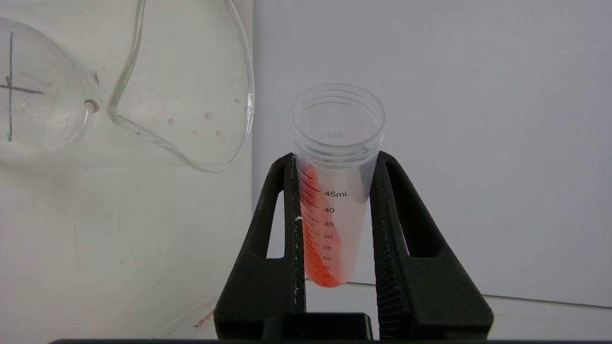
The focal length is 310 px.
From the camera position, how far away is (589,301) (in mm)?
323

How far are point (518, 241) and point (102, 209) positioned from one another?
1.282ft

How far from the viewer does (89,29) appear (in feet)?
0.601

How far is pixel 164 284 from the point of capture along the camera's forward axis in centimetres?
24.6

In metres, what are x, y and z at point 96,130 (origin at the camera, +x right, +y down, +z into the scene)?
(-0.129, -0.028, 0.188)

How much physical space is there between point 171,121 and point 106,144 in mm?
66

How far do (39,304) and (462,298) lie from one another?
197mm

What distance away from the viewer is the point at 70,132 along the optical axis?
0.172 metres

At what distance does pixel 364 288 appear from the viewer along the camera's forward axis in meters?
0.385

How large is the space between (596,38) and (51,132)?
46.9cm

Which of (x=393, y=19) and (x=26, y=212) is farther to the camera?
(x=393, y=19)

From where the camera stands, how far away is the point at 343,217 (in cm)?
12.1

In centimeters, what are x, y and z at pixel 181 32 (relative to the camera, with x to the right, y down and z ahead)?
(-10.9, -12.3, 26.6)

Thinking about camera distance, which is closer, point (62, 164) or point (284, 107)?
point (62, 164)

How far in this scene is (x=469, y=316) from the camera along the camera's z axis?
0.066m

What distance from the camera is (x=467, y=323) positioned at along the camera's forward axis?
0.212 ft

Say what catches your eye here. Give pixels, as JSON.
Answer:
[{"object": "clear graduated test tube", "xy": [337, 190]}]

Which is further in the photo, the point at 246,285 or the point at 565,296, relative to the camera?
the point at 565,296
